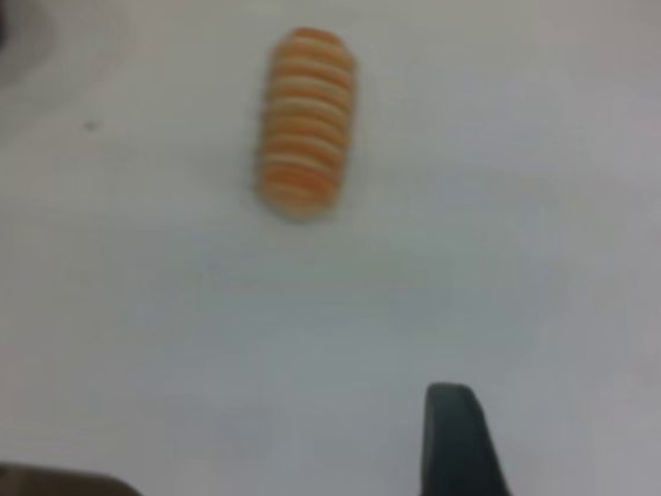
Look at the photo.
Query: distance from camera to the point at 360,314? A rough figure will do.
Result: Roughly 0.45 m from the viewpoint.
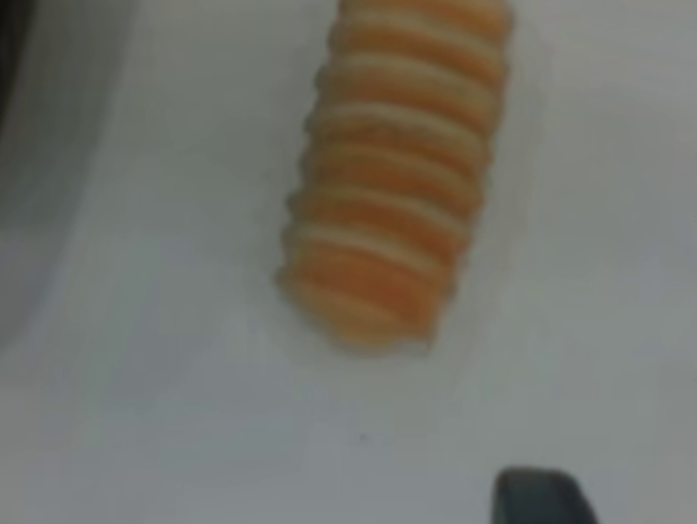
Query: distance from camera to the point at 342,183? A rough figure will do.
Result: Roughly 0.40 m from the viewpoint.
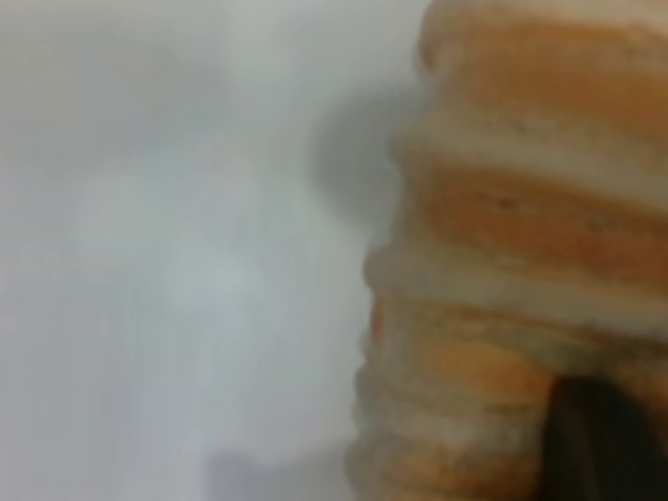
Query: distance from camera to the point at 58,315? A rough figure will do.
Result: Roughly 0.17 m from the viewpoint.
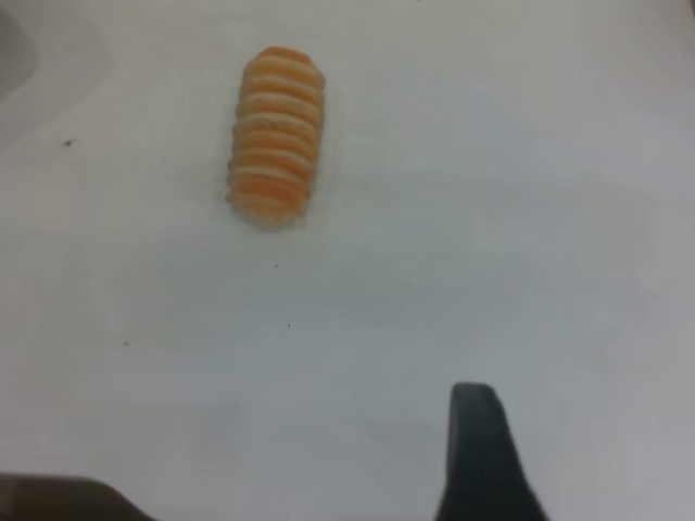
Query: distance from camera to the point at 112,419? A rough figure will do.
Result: Roughly 0.41 m from the viewpoint.
